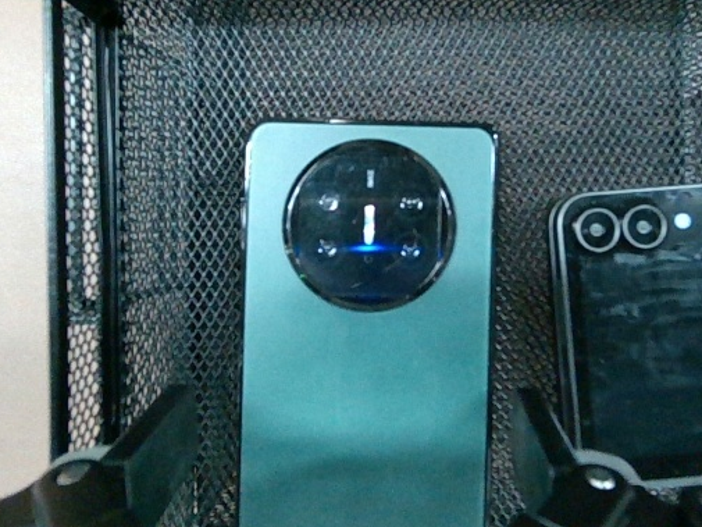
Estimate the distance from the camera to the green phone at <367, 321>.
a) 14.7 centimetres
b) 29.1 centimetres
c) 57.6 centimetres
a
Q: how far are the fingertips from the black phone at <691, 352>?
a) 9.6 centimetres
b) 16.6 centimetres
a
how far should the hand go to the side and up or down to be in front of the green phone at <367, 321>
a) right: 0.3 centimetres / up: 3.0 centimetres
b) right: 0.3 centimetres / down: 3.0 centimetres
a
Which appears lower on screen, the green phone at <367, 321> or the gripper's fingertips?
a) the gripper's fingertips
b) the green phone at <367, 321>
a
